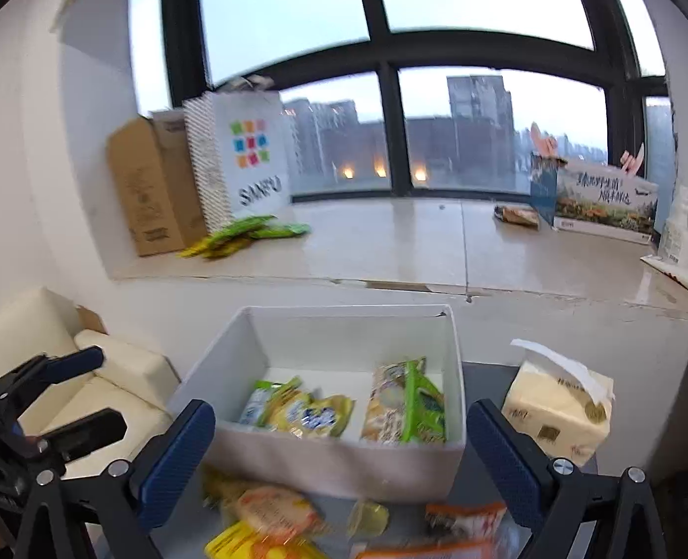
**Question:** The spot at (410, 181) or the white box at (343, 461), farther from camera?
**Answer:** The spot at (410, 181) is further.

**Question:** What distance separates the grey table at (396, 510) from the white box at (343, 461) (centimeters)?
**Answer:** Roughly 10 centimeters in a straight line.

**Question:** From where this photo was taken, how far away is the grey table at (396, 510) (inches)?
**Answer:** Somewhere near 10 inches.

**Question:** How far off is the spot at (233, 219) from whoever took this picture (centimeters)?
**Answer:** 77 centimeters.

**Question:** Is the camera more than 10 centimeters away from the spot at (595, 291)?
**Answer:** Yes

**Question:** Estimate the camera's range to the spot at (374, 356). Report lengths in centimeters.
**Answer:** 42 centimeters or so.

